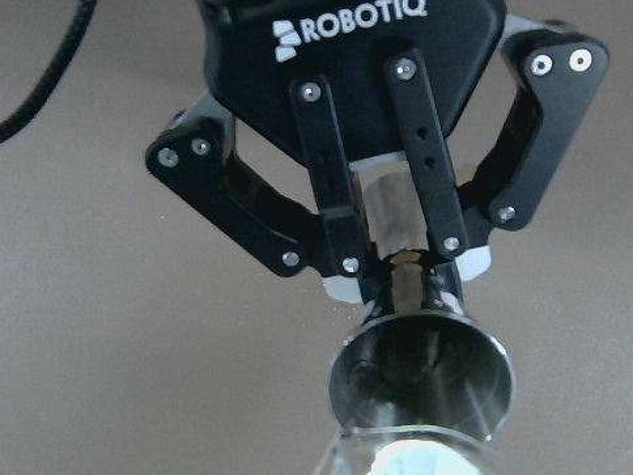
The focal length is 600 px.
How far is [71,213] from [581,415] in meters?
0.334

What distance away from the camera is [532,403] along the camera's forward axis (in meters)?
0.370

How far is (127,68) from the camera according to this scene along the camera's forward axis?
1.155ft

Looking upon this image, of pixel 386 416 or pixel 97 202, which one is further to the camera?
pixel 97 202

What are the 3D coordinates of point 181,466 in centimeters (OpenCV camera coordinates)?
(-8.5, 14.4, 38.9)

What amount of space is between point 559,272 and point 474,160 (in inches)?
3.39

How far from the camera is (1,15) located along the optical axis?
1.152 feet

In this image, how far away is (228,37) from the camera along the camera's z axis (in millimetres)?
154

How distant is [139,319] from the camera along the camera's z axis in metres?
0.375

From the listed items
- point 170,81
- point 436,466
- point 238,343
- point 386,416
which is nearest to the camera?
point 436,466

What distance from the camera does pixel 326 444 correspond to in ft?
1.252

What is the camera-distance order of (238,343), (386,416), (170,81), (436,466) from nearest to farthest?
(436,466), (386,416), (170,81), (238,343)

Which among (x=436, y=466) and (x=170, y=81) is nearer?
(x=436, y=466)

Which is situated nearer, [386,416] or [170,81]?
[386,416]

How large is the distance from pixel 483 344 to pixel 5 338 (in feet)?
1.080

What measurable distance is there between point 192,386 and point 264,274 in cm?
8.4

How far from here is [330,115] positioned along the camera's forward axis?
0.159m

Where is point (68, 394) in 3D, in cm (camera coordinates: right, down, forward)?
(-15.2, 9.7, 38.5)

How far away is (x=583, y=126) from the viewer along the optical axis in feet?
1.122

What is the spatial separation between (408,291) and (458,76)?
0.195 ft

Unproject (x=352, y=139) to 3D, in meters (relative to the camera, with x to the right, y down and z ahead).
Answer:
(0.010, -0.027, 0.167)

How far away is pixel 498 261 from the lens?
357 mm

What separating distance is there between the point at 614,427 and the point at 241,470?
236mm
